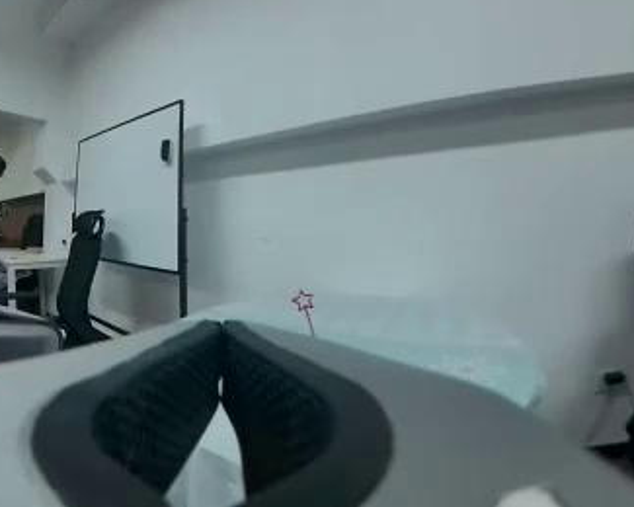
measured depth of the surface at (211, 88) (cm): 133
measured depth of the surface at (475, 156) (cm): 112
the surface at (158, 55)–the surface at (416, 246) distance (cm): 191
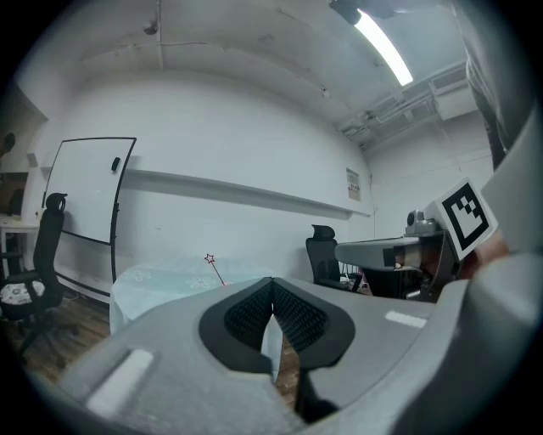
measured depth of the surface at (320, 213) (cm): 179
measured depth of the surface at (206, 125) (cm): 109
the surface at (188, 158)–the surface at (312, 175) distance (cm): 144
